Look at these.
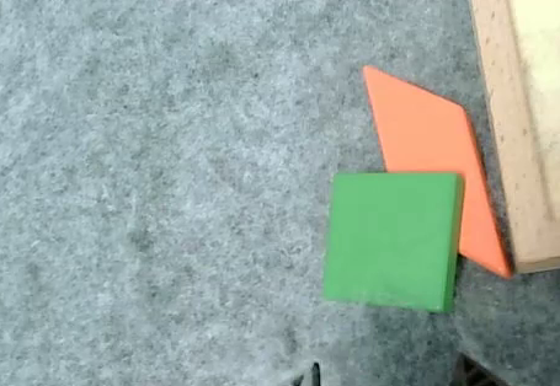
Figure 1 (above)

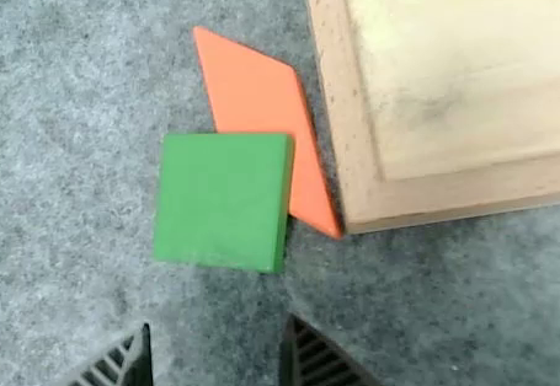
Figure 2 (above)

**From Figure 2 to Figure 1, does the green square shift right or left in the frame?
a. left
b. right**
b

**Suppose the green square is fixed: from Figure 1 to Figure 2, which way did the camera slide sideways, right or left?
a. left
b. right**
b

